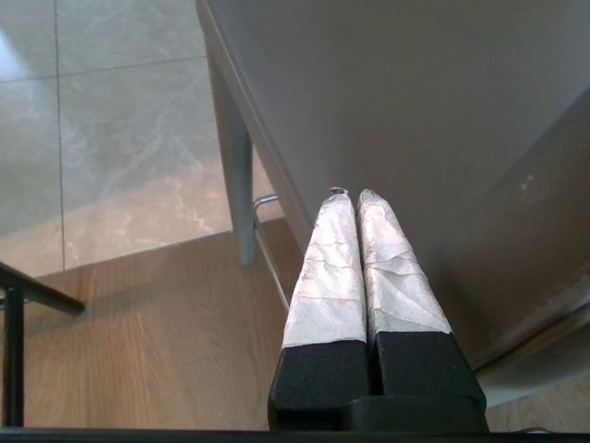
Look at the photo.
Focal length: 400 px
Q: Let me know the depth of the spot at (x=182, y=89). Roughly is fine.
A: 44 inches
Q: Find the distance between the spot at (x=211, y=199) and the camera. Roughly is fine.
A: 37 inches
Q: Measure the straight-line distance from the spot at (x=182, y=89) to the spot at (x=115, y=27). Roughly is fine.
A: 14 inches
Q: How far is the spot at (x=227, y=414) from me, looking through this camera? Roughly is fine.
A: 27 inches
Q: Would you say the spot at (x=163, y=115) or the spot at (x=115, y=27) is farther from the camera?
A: the spot at (x=115, y=27)
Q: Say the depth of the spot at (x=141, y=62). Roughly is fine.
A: 46 inches
